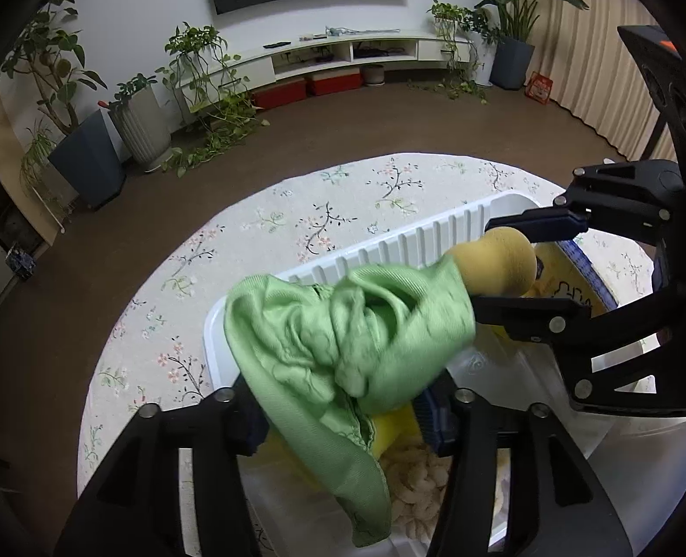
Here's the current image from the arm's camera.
**Find the green cloth. Give the pixel, then the depth in centimetres.**
(345, 328), 8.2 cm

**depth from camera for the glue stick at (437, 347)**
Can't see any glue stick

**How far apart are the spot at (171, 264) and the spot at (216, 223) in real space, point to point?**
About 5.8 cm

**Can you see a low white shelf? True or false?**
True

